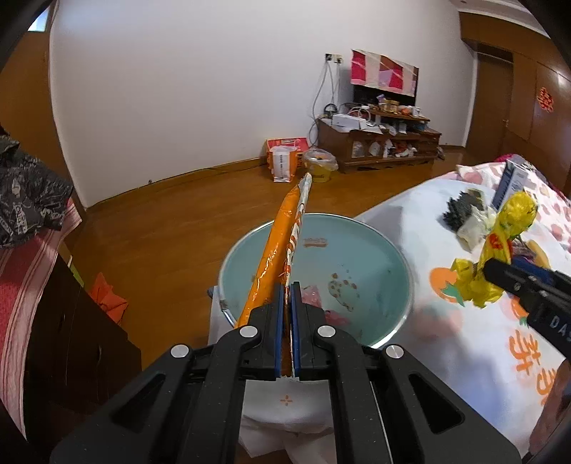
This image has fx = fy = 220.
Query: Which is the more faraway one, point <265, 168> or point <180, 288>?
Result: point <265, 168>
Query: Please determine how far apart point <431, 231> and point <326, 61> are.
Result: roughly 2.02 metres
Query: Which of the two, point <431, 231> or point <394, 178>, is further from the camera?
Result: point <394, 178>
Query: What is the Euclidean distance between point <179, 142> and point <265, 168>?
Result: roughly 0.80 metres
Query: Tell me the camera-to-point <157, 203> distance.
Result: roughly 1.54 metres
